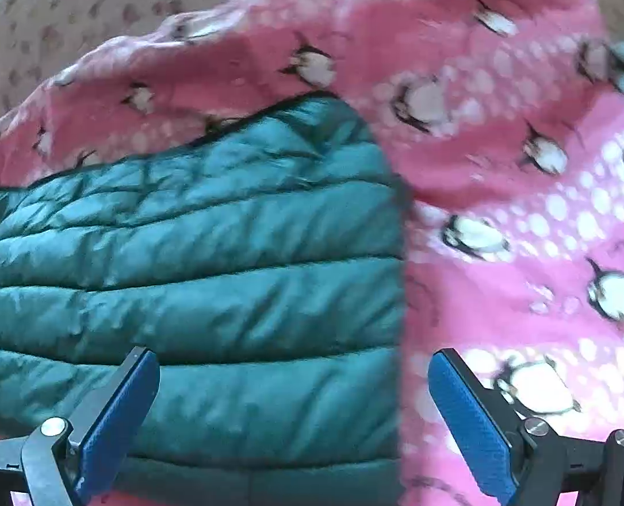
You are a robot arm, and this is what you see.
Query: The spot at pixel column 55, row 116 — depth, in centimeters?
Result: 34.1 cm
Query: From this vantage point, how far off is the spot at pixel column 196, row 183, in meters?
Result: 0.210 m
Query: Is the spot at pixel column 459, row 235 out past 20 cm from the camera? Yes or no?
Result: yes
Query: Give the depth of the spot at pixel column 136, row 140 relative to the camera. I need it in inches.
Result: 13.5 in
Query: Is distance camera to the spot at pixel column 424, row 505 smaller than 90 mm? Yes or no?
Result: no
